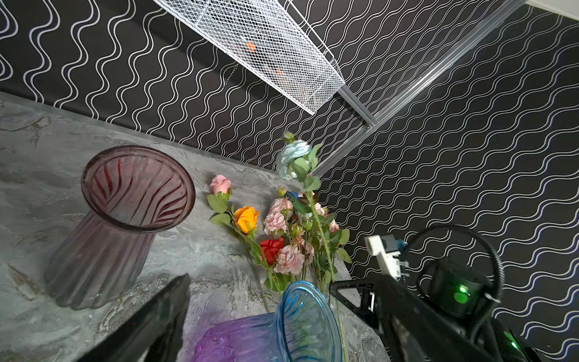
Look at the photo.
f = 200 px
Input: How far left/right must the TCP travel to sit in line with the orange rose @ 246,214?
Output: left 4.0 in
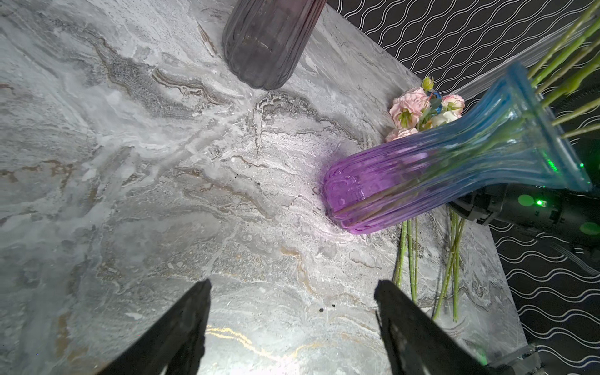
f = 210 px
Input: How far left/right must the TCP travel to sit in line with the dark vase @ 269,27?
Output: left 1.1 in
